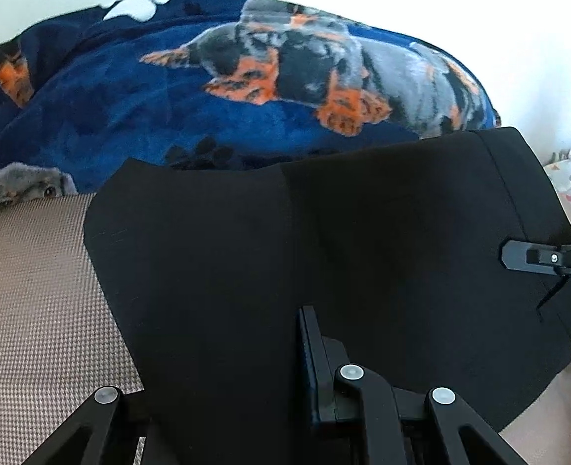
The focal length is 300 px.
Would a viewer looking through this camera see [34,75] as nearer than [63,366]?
No

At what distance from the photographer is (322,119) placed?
10.63 inches

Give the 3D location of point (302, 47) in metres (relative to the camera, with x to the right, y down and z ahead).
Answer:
(0.018, -0.178, 0.255)

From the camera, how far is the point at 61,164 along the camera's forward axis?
20.0 cm

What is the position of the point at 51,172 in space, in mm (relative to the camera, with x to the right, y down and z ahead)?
(-199, -52, 200)

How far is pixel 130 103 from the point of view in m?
0.21

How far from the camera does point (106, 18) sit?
226 millimetres

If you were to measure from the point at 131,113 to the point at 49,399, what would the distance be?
8.41 inches

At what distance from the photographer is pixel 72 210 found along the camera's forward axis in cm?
21.5

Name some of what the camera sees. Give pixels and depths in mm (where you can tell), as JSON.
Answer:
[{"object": "beige mattress", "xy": [0, 320]}, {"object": "black pants", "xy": [321, 245], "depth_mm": 153}]

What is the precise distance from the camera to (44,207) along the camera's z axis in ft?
0.69

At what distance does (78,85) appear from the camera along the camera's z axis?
0.621 feet

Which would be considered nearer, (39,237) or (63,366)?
(63,366)

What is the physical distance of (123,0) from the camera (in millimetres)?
237

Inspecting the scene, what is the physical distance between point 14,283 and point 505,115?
0.90m

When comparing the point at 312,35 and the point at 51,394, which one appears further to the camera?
the point at 312,35

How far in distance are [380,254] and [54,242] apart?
23.4 centimetres

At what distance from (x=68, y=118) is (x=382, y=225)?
24.8 centimetres
